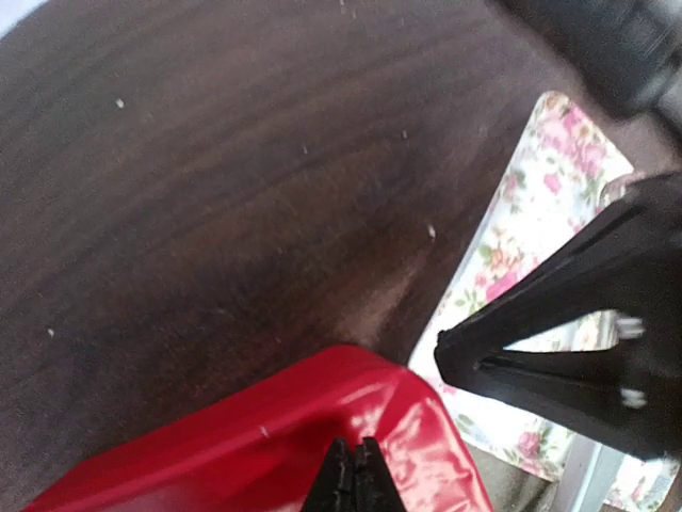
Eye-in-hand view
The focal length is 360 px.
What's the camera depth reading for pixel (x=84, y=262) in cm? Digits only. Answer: 14.1
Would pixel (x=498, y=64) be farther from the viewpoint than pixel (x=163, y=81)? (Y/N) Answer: Y.
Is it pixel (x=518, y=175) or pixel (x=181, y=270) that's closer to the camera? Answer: pixel (x=181, y=270)
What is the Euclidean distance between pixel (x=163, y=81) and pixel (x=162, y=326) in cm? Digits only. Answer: 12.7
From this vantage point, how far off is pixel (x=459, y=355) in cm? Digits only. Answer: 10.4
